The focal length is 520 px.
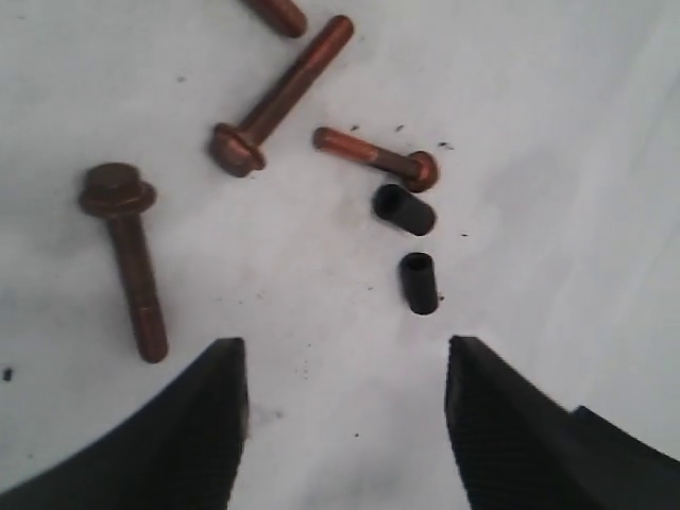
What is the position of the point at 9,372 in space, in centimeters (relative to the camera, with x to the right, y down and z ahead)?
(-9.7, 4.1, 15.4)

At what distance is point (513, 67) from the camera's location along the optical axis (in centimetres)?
29.5

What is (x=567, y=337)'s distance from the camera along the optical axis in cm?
56.6

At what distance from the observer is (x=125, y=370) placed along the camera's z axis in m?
0.182

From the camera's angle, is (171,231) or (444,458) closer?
(171,231)

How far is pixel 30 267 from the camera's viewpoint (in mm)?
148

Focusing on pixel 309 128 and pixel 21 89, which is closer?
pixel 21 89

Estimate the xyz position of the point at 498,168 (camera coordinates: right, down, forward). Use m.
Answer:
(0.097, -0.039, 0.323)

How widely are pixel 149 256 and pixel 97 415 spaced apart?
5.9 cm

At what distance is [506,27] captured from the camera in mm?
277

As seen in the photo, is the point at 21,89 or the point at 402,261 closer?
the point at 21,89

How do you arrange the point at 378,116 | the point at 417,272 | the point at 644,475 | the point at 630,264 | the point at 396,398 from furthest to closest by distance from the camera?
1. the point at 630,264
2. the point at 396,398
3. the point at 417,272
4. the point at 378,116
5. the point at 644,475

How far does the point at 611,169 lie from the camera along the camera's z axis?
18.61 inches

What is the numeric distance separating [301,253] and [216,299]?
4.2cm

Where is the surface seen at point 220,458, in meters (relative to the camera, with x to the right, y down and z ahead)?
(-0.022, 0.042, 0.097)

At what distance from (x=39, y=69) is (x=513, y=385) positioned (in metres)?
0.132

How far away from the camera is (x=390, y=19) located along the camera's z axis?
0.704 feet

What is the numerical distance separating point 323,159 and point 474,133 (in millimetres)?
113

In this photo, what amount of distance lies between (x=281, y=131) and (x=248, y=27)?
0.038 meters

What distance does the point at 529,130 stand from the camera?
33.6 cm

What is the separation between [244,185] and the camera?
19.1 centimetres

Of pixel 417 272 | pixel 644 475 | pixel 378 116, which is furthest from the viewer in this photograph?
pixel 417 272

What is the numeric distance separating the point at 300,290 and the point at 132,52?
0.121 m
